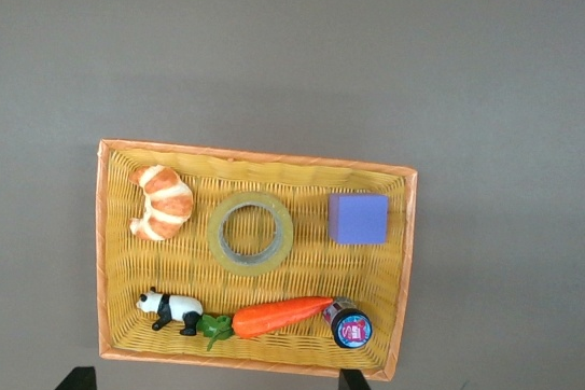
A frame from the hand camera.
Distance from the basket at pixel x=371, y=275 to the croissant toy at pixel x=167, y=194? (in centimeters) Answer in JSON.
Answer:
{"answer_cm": 30.1}
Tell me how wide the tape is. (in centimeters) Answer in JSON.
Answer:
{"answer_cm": 11.2}
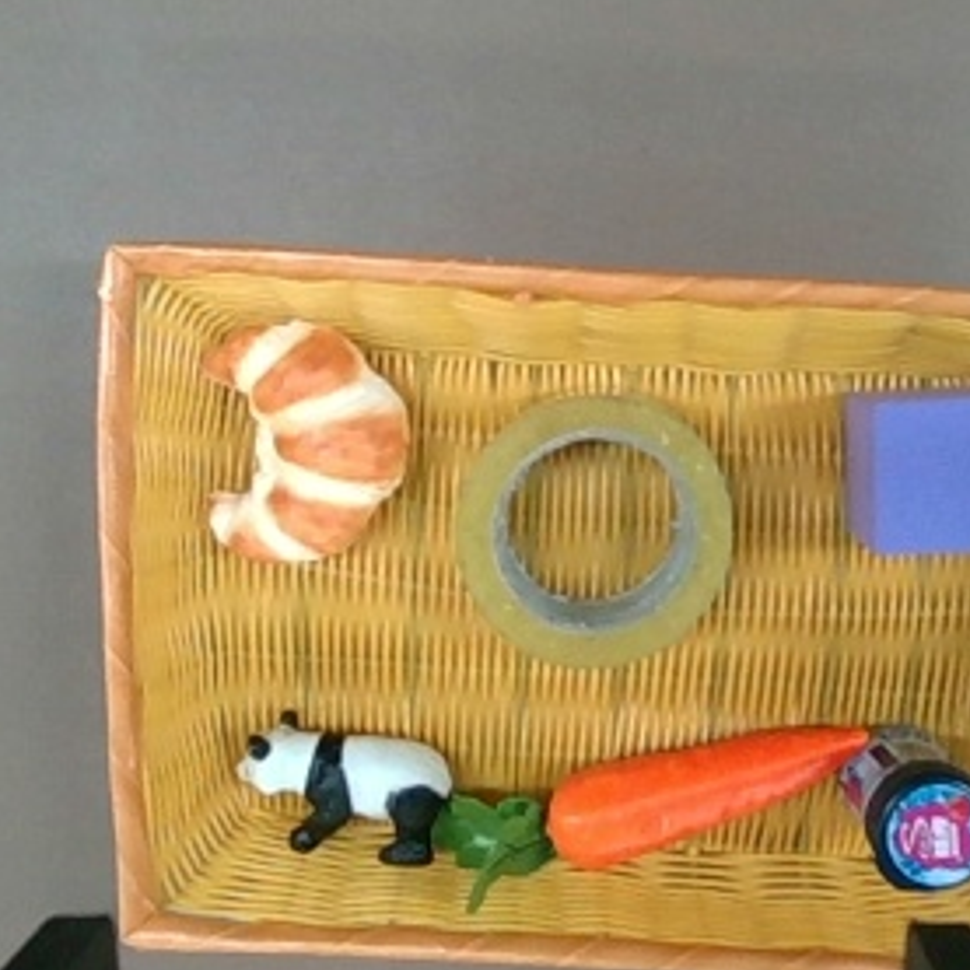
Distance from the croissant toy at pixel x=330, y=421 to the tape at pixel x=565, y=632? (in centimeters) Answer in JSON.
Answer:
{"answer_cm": 12.7}
